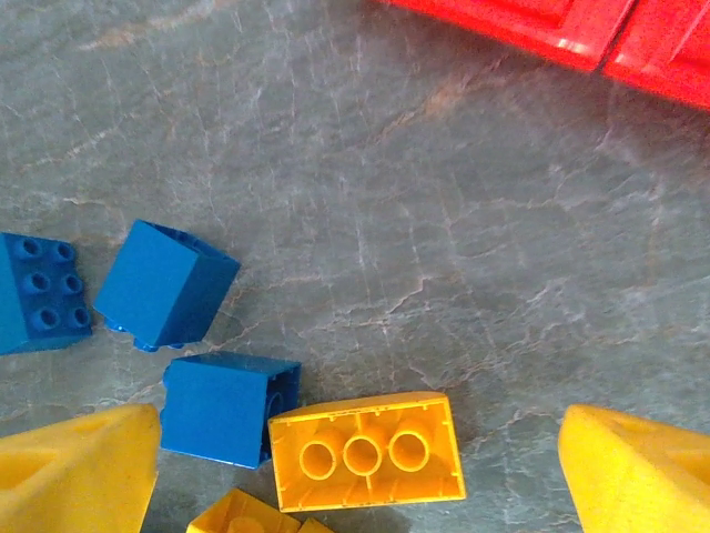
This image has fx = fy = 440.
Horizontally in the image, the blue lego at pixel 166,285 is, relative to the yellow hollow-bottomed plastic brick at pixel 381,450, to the left.
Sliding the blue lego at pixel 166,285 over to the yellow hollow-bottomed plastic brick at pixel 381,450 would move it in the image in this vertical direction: down.
